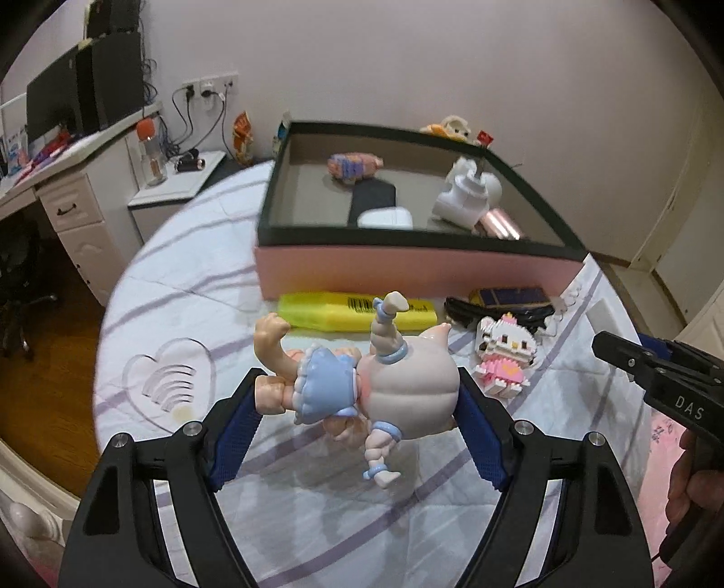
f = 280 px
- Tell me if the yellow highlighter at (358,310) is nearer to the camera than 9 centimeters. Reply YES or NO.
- NO
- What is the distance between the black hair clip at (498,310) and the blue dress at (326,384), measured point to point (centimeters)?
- approx. 15.3 centimeters
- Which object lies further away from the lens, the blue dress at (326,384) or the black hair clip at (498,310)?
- the black hair clip
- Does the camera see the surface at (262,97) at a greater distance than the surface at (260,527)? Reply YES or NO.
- YES
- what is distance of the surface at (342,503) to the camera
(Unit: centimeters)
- approx. 10.9 centimeters
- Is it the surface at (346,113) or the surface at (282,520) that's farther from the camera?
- the surface at (346,113)
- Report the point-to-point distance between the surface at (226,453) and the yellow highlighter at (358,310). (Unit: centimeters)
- approx. 12.0 centimeters
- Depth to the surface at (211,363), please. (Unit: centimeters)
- approx. 14.7 centimeters
